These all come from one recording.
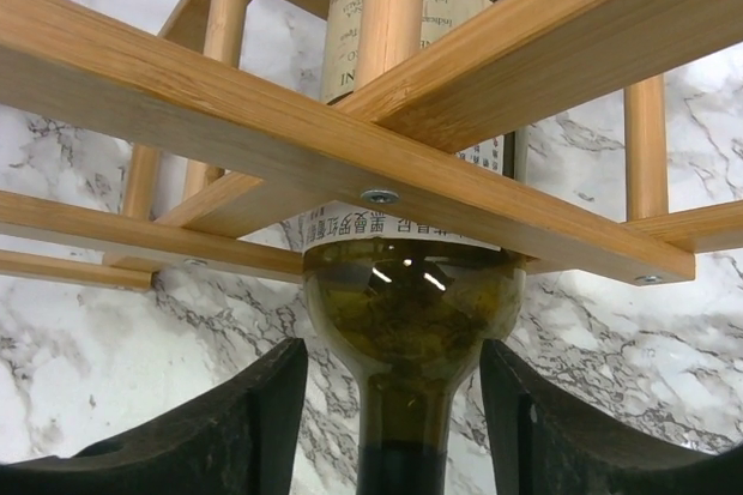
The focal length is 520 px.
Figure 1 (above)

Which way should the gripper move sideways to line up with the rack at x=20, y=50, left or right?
Left
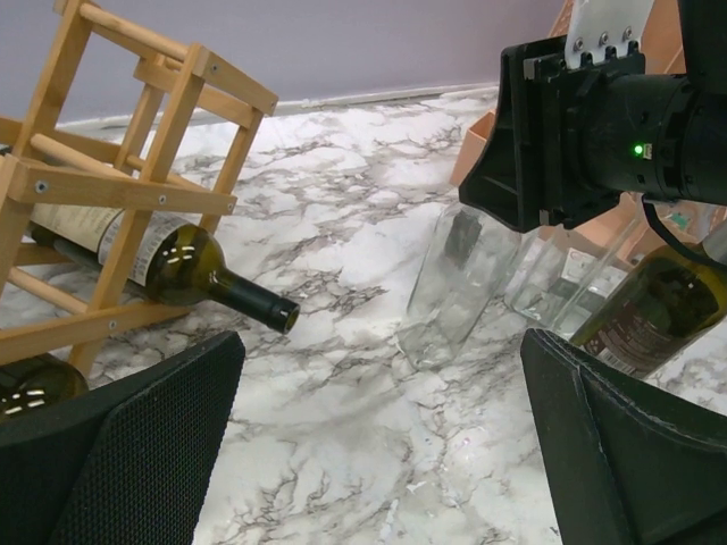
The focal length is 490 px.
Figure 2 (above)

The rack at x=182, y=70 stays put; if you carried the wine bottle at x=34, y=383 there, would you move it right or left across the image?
Right
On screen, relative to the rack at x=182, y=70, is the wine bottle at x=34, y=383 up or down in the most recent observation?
Down
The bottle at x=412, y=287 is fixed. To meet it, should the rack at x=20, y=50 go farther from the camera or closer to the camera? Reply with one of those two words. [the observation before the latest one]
Farther
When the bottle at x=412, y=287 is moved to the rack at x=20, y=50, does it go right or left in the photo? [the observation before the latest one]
Left
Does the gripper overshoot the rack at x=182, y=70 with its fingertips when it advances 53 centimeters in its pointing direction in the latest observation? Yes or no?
Yes
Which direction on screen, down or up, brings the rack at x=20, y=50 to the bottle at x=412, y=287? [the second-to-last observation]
Down
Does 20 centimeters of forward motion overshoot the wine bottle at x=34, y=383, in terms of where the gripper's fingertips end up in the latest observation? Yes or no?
Yes
